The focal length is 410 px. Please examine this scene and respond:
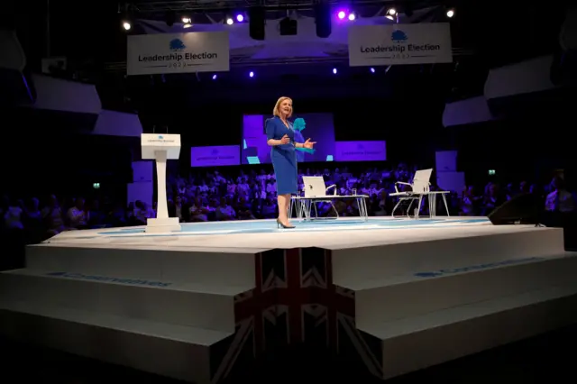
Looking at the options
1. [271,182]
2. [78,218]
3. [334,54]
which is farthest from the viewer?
[271,182]

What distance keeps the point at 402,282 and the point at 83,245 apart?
261 centimetres

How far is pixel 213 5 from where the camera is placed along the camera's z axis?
29.4 ft

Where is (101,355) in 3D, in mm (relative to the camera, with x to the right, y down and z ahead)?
(-1182, 1034, 2604)

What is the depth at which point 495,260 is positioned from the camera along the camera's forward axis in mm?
3398

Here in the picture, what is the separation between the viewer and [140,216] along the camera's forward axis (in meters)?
9.38

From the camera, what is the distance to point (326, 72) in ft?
45.4

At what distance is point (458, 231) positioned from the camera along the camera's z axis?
13.0 feet

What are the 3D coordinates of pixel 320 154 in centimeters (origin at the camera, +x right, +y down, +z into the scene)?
(108, -127, 1393)

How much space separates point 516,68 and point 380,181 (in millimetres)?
4598

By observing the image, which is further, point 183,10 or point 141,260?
point 183,10

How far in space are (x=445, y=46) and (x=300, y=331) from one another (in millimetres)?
7688

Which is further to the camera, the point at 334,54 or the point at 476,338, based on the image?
the point at 334,54

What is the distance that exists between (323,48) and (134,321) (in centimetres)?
911

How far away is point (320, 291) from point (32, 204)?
270 inches

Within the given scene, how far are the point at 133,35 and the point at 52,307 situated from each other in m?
7.03

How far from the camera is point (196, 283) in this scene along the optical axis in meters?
2.79

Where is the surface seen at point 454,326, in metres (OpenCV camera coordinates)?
(0.99, 0.80, 2.46)

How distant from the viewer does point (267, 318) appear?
2.55 metres

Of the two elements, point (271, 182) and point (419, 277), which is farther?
point (271, 182)

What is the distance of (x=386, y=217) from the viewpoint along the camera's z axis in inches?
301

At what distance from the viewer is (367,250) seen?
9.06ft

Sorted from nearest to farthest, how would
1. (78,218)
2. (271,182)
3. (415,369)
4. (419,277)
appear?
(415,369) → (419,277) → (78,218) → (271,182)
